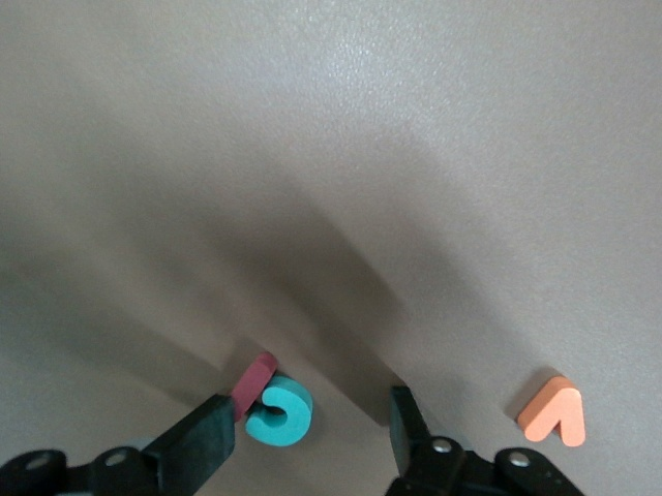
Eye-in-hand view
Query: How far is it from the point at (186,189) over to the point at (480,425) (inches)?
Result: Roughly 5.4 in.
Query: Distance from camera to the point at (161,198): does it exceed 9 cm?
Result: Yep.
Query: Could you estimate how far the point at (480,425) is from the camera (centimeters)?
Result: Roughly 15.3 cm.
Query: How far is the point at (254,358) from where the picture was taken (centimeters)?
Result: Roughly 14.6 cm.
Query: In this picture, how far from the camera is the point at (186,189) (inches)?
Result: Roughly 5.2 in.
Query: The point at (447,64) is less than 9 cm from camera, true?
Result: Nope.
